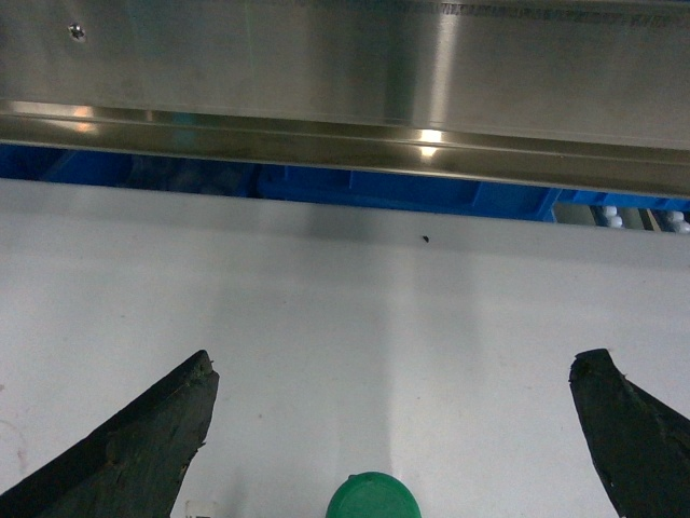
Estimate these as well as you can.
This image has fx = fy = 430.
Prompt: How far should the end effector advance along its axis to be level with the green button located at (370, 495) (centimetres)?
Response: 2.2 centimeters

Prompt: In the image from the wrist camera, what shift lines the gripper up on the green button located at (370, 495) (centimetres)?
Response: Left by 0.2 centimeters, down by 8.7 centimeters

